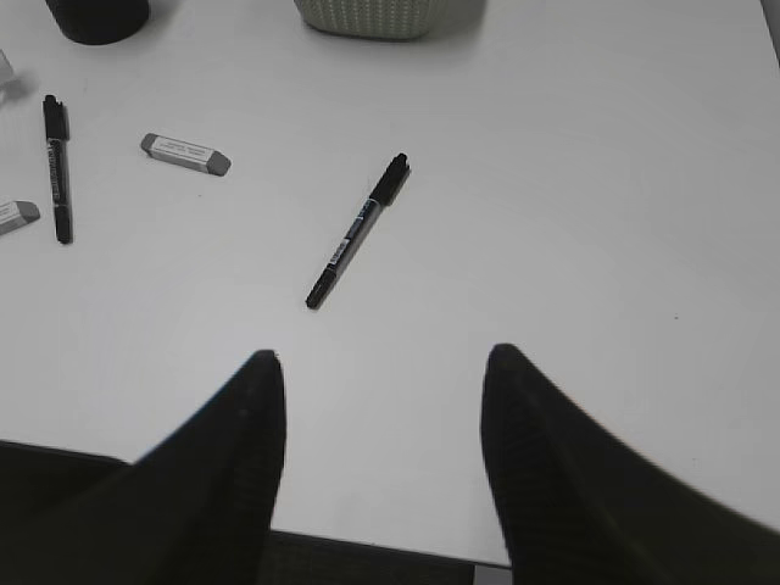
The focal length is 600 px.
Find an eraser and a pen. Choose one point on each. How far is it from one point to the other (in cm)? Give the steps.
Eraser: pixel (188, 155), depth ≈ 43.9 cm
Pen: pixel (380, 198), depth ≈ 42.3 cm
Difference across the image ≈ 14.5 cm
Depth difference = 43.9 − 42.3 = 1.6 cm
Total distance = √(difference across the image² + depth difference²) = √(14.5² + 1.6²) = 14.6 cm
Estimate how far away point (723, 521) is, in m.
0.066
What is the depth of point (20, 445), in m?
0.343
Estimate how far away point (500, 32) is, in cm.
52.7
